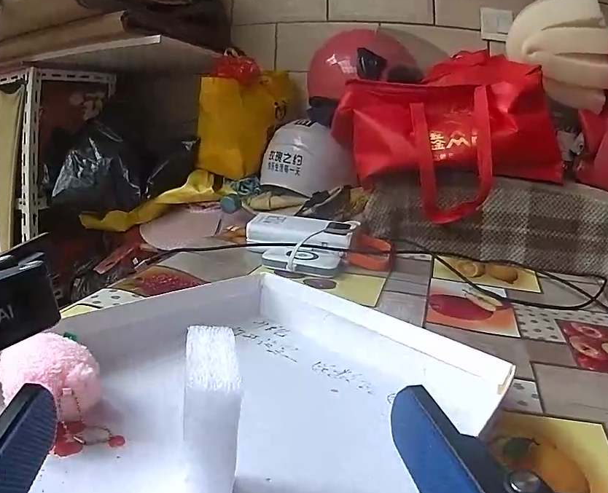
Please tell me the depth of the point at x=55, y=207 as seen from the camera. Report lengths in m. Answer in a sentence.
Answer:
Measured from the camera, the point at x=55, y=207 is 1.014m away.
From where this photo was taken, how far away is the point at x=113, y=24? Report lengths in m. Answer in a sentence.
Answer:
The point at x=113, y=24 appears at a camera distance of 0.689m.
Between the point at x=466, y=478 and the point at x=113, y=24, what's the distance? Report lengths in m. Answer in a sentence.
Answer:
The straight-line distance between the point at x=466, y=478 and the point at x=113, y=24 is 0.843m.
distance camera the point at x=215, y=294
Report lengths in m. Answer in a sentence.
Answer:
The point at x=215, y=294 lies at roughly 0.387m from the camera.
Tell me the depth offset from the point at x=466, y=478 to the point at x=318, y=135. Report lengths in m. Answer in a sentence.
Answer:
The camera's distance to the point at x=318, y=135 is greater than its distance to the point at x=466, y=478 by 0.846m.
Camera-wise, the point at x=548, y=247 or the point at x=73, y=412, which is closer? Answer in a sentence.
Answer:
Looking at the point at x=548, y=247 and the point at x=73, y=412, what sits nearer the lens is the point at x=73, y=412.
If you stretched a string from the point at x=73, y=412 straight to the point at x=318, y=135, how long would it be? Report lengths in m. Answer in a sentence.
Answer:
As the crow flies, the point at x=73, y=412 to the point at x=318, y=135 is 0.792m.
